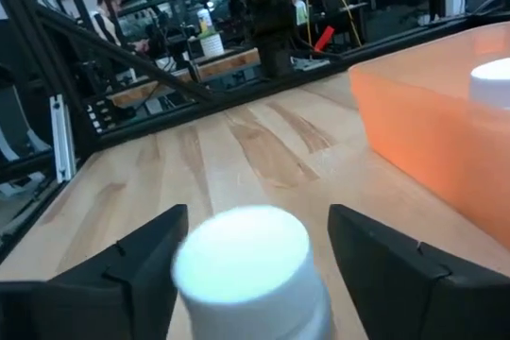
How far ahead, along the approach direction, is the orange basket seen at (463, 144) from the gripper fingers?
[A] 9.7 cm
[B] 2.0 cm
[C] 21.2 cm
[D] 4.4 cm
[D]
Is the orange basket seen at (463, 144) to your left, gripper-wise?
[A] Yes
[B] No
[B]
